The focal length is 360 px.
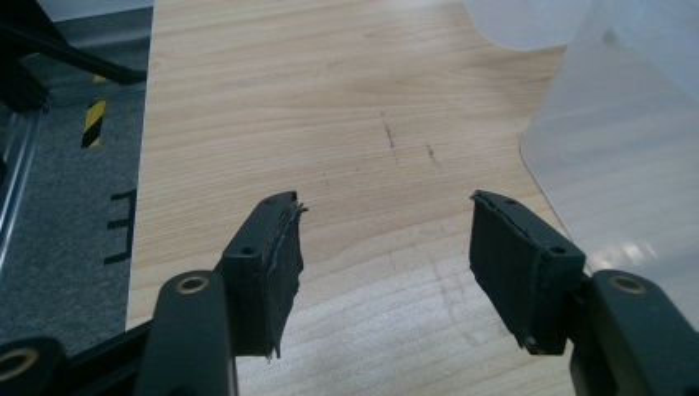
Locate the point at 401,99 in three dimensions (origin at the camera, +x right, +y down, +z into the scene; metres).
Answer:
(0.033, -0.064, 0.234)

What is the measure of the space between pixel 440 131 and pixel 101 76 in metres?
1.219

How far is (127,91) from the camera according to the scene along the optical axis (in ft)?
3.648

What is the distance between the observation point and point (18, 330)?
0.753 metres

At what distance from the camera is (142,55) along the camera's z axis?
3.938 ft

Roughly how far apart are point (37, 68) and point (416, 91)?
1.478 m

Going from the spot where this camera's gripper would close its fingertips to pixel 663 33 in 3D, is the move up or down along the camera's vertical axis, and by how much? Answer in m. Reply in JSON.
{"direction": "up", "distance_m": 0.059}

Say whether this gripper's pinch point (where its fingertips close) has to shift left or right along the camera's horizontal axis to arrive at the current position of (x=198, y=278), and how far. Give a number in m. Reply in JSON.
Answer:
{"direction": "left", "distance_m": 0.039}

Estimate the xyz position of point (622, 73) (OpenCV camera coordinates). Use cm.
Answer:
(10.1, -4.6, 13.2)

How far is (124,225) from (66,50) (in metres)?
0.556

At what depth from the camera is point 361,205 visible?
0.636ft

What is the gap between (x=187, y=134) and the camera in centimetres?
22.4

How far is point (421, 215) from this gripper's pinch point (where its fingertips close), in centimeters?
8.1

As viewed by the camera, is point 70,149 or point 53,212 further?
point 70,149

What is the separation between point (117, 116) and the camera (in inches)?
41.66

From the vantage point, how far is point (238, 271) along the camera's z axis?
7.2 cm

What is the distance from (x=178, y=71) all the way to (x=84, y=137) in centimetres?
99.9

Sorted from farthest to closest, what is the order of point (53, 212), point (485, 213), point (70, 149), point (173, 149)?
1. point (70, 149)
2. point (53, 212)
3. point (173, 149)
4. point (485, 213)

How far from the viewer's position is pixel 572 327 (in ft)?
0.236

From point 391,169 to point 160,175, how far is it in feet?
0.440

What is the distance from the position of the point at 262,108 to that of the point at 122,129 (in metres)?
1.006

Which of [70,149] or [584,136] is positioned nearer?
[584,136]

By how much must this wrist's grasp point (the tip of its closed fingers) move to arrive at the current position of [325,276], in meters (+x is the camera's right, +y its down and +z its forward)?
(-0.022, 0.031, 0.060)

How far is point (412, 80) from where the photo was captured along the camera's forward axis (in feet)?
0.800

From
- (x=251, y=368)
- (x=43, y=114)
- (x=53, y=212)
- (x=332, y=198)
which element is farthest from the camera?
(x=43, y=114)

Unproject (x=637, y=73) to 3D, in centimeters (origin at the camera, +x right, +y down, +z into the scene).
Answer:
(10.2, -4.4, 12.6)

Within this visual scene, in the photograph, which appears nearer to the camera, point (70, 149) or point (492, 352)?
point (492, 352)
